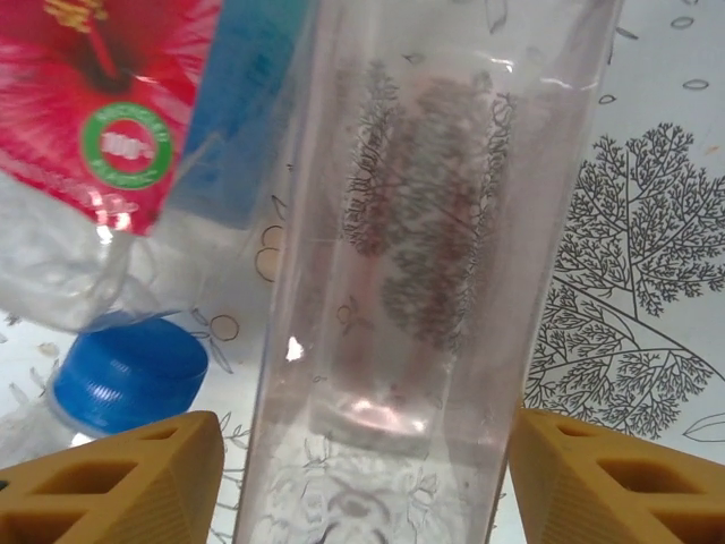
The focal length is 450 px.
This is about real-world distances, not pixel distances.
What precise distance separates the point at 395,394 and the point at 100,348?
77mm

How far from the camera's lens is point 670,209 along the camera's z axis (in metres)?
0.116

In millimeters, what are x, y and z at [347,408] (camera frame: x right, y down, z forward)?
(-5, 40, 131)

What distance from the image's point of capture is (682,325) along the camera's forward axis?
0.119 metres

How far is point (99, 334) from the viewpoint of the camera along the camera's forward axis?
9.7cm

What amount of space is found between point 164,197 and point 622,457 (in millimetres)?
85

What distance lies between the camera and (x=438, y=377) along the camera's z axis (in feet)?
0.417

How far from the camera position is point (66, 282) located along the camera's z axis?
0.081 meters

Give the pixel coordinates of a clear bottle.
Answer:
[390, 228]

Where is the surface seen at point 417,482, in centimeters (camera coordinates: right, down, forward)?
(1.6, 6.3, 13.2)

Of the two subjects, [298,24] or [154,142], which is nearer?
[154,142]

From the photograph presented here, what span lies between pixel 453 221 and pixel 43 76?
0.302 ft

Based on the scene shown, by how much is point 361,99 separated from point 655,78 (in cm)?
7.5

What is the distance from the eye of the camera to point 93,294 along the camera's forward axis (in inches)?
3.27

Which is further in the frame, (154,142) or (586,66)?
(586,66)

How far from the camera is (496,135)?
11.7 centimetres

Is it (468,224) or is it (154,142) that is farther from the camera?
(468,224)

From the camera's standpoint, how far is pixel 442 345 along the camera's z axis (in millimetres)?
126
